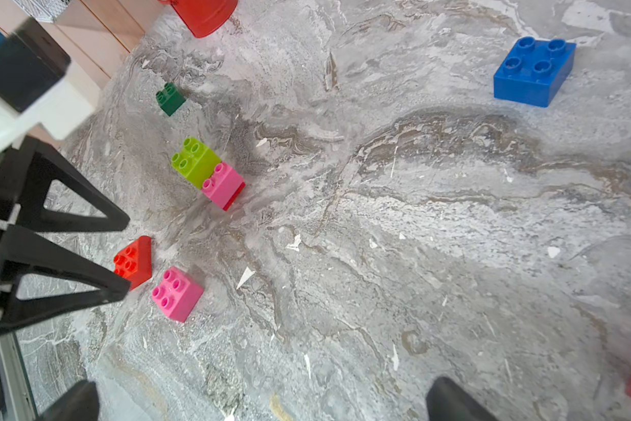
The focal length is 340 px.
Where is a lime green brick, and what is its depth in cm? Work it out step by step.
Position in the image: (194, 162)
Opposite edges: (181, 151), (212, 175)
Size in the image = √((212 − 181)² + (175 − 151)²) = 39 px
Real size ≈ 3.5 cm
Depth = focal length × real size / size in the image = 340 × 3.5 / 39 = 30.5 cm
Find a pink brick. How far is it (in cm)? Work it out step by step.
Position in the image: (178, 294)
Opposite edges: (159, 284), (193, 306)
Size in the image = √((193 − 159)² + (306 − 284)²) = 40 px
Real size ≈ 3.6 cm
Depth = focal length × real size / size in the image = 340 × 3.6 / 40 = 30.6 cm
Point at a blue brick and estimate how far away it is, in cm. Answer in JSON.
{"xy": [535, 68], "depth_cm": 21.4}
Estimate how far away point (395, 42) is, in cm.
32.0
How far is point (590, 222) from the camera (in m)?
0.18
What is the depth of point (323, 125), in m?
0.32
